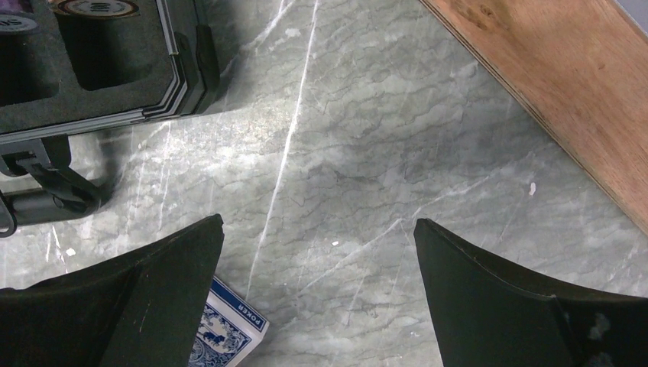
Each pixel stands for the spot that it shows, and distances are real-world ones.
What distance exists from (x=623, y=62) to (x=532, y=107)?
48 mm

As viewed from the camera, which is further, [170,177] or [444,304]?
[170,177]

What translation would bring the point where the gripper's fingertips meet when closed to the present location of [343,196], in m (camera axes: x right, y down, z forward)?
(0.015, -0.009, 0.069)

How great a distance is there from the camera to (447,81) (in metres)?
0.196

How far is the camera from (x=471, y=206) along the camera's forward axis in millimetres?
211

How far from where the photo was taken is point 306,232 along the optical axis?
0.226m

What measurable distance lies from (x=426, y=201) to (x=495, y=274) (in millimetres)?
132

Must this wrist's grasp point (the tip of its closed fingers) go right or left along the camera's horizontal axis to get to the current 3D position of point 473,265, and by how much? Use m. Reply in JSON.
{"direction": "right", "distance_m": 0.044}

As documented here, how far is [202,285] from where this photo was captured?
0.126 m

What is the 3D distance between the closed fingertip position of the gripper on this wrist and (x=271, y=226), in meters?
0.087

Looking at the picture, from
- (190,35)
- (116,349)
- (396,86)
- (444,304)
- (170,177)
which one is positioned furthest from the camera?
(170,177)

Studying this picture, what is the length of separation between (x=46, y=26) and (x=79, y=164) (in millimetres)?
105

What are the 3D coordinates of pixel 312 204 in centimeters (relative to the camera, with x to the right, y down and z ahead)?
(-1.2, 1.5, 22.2)

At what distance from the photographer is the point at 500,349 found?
74mm

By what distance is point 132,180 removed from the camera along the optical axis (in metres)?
0.231

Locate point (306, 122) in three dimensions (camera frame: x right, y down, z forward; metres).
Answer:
(-0.015, -0.037, 0.210)

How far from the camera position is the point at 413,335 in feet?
0.774

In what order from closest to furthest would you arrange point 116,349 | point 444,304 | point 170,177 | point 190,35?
1. point 116,349
2. point 444,304
3. point 190,35
4. point 170,177

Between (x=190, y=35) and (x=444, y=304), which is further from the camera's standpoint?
(x=190, y=35)

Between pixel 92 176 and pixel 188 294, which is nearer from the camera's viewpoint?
pixel 188 294

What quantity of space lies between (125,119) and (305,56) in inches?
4.12

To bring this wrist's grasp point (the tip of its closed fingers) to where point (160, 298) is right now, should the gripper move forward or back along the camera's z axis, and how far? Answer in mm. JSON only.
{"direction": "back", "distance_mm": 54}

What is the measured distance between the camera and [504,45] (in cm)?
17.7

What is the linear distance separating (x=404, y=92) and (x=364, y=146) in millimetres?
40

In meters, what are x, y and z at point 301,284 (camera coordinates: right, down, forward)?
(-0.020, 0.073, 0.236)

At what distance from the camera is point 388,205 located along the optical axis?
0.216 m

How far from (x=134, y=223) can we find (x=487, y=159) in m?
0.245
